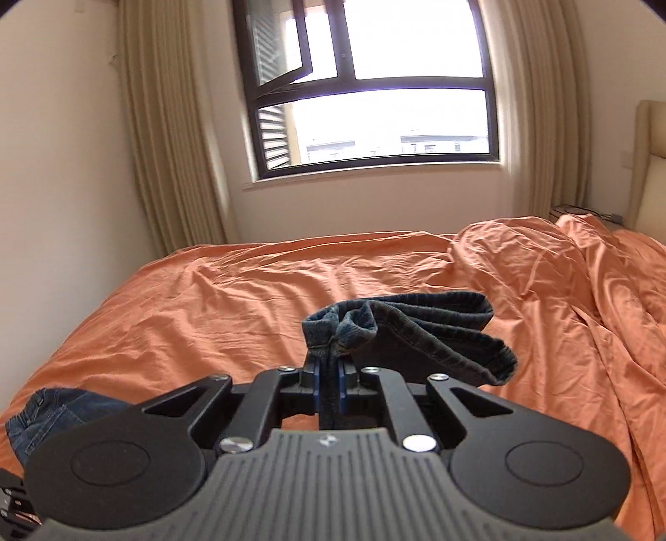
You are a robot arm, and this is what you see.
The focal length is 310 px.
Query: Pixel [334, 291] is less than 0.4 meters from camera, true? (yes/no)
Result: No.
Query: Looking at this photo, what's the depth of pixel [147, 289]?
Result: Somewhere near 0.830 meters.
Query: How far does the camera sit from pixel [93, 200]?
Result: 1.151 meters.
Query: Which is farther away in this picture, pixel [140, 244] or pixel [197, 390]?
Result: That's pixel [140, 244].
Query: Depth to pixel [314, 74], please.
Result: Its depth is about 1.437 meters.
